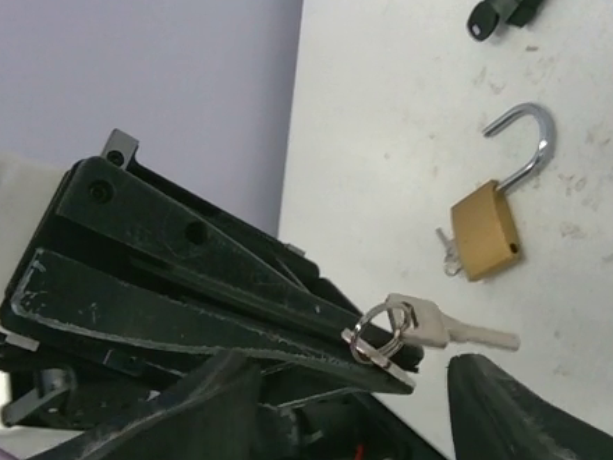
(1) If a sonar at the camera pinged, whose echo would come back last, the black padlock at 516,0 or the small key at 433,331?
Solution: The black padlock.
(2) Would moving the gripper left in the camera's view bring it closer to the black padlock at 516,0?
Solution: No.
(3) Trimming the image upward from its lower edge, which of the black padlock at 516,0 or the small key at 433,331 is the first to be trimmed off?
Solution: The small key.
